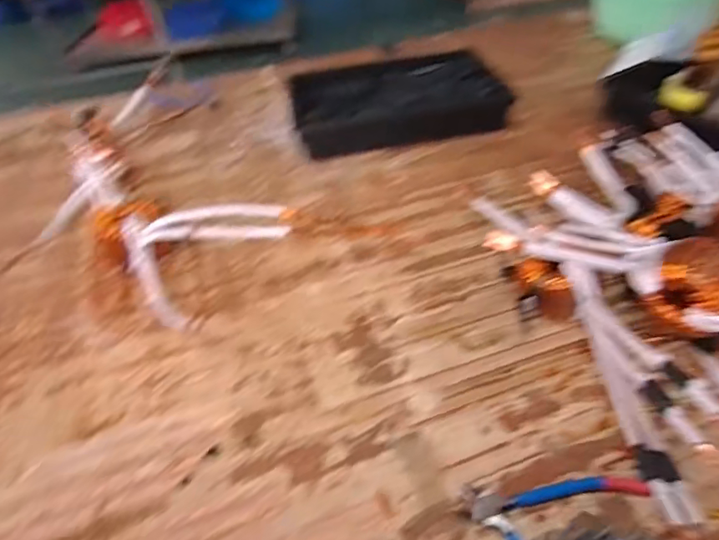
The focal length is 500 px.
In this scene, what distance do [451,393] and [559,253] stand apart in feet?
0.604

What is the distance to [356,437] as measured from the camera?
1.463 feet

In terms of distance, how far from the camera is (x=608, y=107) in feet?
2.742

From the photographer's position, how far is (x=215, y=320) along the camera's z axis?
578mm

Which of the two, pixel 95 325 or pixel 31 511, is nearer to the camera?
pixel 31 511

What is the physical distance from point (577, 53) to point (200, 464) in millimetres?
1053

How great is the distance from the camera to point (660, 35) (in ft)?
3.074

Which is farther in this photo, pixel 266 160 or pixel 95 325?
pixel 266 160

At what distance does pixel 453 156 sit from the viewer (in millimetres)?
795

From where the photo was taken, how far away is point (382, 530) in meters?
0.382

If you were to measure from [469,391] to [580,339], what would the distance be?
127 mm

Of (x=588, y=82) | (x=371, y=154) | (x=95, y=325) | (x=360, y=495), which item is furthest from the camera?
(x=588, y=82)

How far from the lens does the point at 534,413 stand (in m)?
0.436

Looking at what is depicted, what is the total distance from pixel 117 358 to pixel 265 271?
18.3cm

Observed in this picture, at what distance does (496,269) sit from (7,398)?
53.0 cm

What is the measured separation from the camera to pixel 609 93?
839 mm

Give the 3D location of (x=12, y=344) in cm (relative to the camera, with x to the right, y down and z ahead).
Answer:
(-38.0, 8.4, 60.6)

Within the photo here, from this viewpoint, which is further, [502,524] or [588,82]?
[588,82]

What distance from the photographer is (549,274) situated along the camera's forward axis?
486 mm

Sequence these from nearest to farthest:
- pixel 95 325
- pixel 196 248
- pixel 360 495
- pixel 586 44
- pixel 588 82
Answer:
pixel 360 495, pixel 95 325, pixel 196 248, pixel 588 82, pixel 586 44

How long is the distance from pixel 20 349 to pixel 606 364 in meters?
0.614

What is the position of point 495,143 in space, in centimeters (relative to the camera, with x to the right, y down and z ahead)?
(22.6, -20.7, 81.0)

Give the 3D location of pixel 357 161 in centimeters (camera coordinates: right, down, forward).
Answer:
(0.1, -17.0, 80.6)
